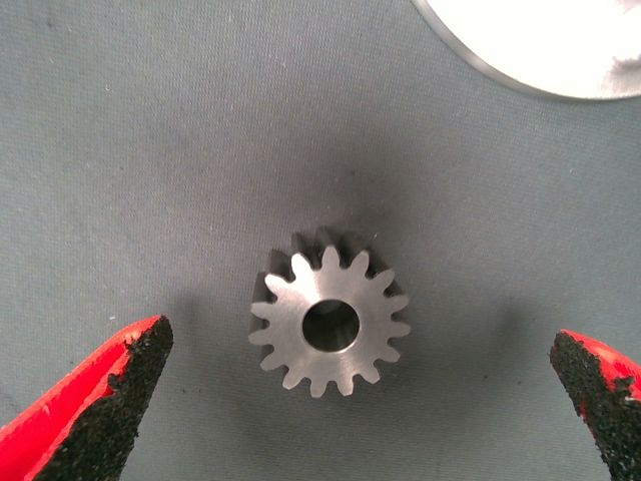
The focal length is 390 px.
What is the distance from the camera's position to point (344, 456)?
5.25 inches

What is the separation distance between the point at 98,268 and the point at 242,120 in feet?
0.190

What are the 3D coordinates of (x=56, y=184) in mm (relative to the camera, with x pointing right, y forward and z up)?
(-72, 102, 16)

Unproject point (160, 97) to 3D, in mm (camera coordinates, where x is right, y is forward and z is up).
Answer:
(-43, 100, 38)

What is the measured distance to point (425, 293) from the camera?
0.400ft

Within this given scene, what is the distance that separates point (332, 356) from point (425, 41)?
0.086 meters

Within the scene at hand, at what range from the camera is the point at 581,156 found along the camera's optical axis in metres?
0.116

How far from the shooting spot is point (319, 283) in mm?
93

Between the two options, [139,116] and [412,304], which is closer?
[139,116]

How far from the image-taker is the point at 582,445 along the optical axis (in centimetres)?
14.5

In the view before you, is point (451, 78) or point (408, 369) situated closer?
point (451, 78)

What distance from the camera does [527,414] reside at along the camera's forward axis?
13.7 centimetres

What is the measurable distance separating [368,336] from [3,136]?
0.345 ft

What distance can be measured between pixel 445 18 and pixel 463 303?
0.081 meters

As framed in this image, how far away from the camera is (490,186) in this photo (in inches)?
4.55

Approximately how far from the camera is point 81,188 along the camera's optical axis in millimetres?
103
